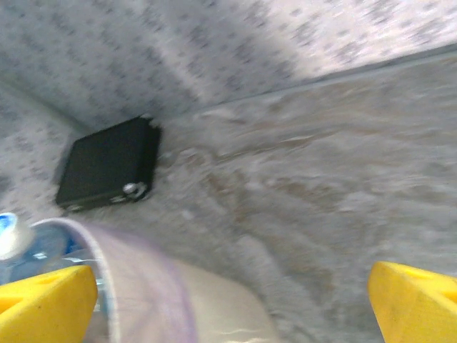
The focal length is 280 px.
The left-right offset of the blue-capped bottle @ (27, 248) with respect to the end effector is 0.17 m left.
In this image, the depth of the blue-capped bottle @ (27, 248) is roughly 0.23 m.
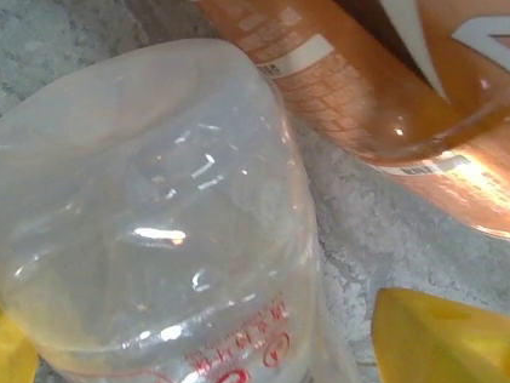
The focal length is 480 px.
The left-right offset of the bottle @ (137, 226) with respect to the end effector is 0.01 m left.
In this image, the depth of the bottle @ (137, 226) is roughly 0.07 m.
